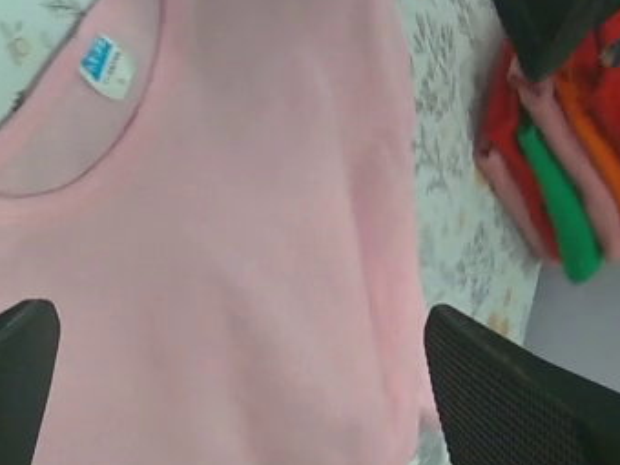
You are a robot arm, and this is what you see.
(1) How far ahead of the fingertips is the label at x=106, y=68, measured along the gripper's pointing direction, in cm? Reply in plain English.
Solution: The fingertips would draw level with the label at x=106, y=68 after a forward move of 20.0 cm.
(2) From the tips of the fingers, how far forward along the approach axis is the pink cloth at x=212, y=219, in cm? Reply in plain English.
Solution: For the fingertips to be even with the pink cloth at x=212, y=219, the arm must advance 18.9 cm.
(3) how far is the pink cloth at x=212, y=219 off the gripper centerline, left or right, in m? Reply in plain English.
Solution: With respect to the gripper tips, the lateral displacement of the pink cloth at x=212, y=219 is 0.016 m left.
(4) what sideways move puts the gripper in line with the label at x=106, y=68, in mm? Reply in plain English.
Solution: The lateral offset of the label at x=106, y=68 from the gripper fingertips is 65 mm left.
